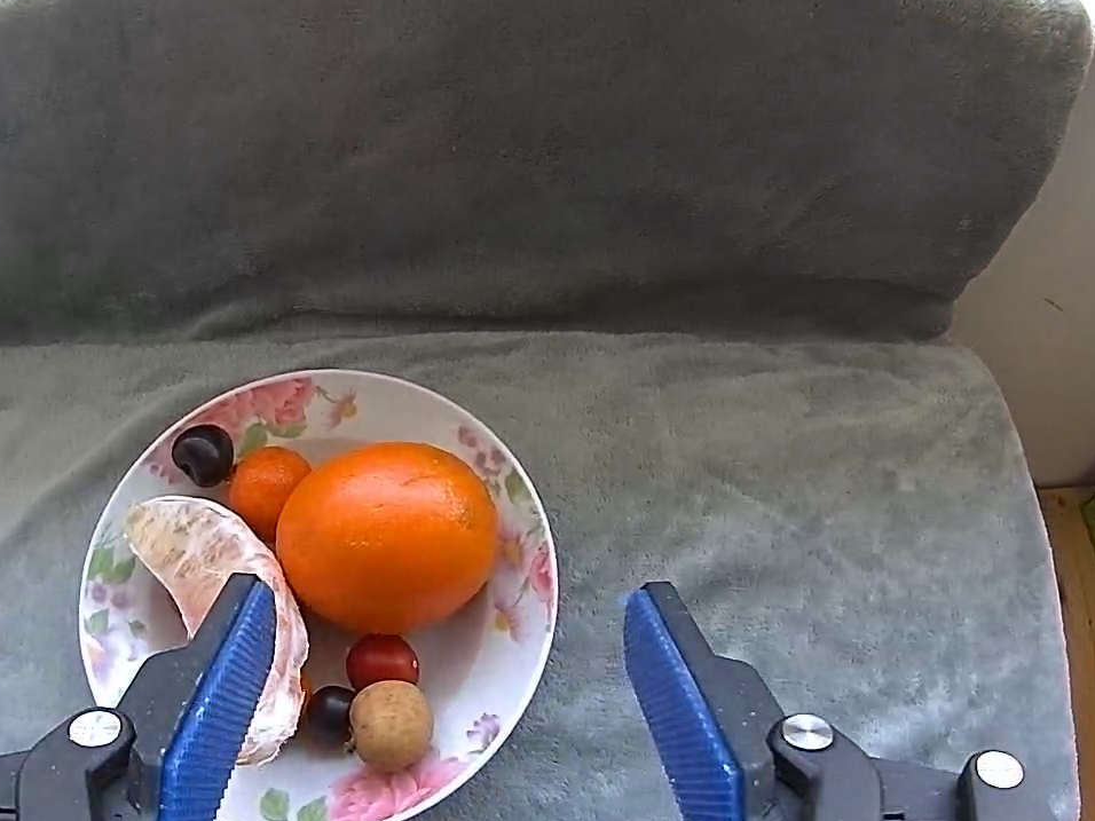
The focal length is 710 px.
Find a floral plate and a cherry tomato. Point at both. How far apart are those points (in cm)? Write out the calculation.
Floral plate: at (481, 662), depth ≈ 23.0 cm
Cherry tomato: at (379, 657), depth ≈ 23.1 cm
Difference in the image plane ≈ 3.5 cm
Depth difference = 23.1 − 23.0 = 0.1 cm
Straight-line distance = √(difference in the image plane² + depth difference²) = √(3.5² + 0.1²) = 3.5 cm
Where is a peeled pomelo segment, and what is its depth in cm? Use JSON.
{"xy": [182, 538], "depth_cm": 23.0}
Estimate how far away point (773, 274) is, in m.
0.295
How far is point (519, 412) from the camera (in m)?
0.300
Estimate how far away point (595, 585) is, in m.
0.258
